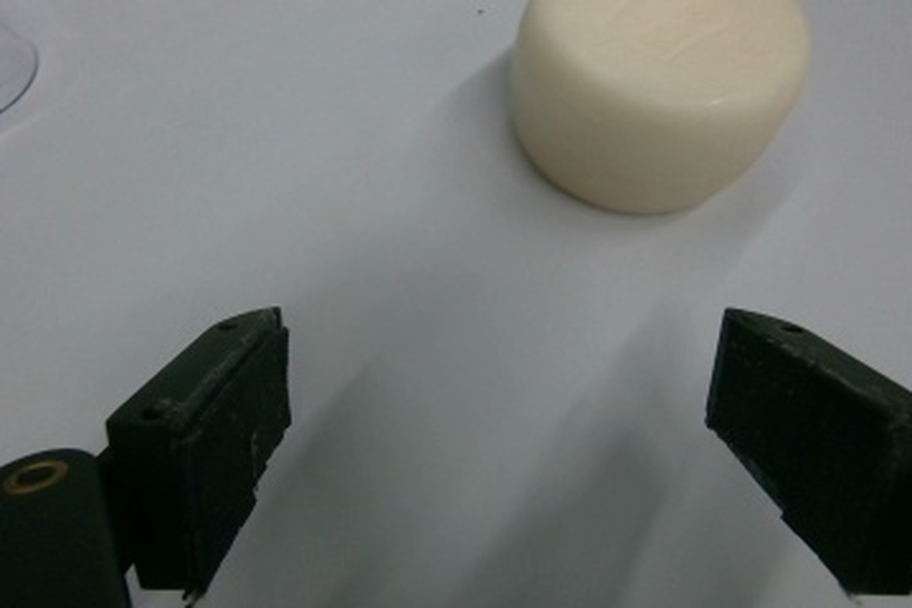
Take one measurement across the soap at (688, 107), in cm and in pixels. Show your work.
Physical span ≈ 6.1 cm
Opposite edges: (510, 107), (791, 107)
Span in pixels = 791 - 510 = 281 px
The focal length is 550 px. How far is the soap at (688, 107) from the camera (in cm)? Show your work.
Depth = focal length · physical span / span in pixels = 550 · 6.1 / 281 = 11.9 cm
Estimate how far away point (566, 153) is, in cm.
12.6
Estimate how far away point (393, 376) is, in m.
0.124
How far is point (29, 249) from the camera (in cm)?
13.4
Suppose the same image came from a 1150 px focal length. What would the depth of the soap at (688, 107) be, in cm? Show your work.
Depth = focal length · physical span / span in pixels = 1150 · 6.1 / 281 = 25.0 cm
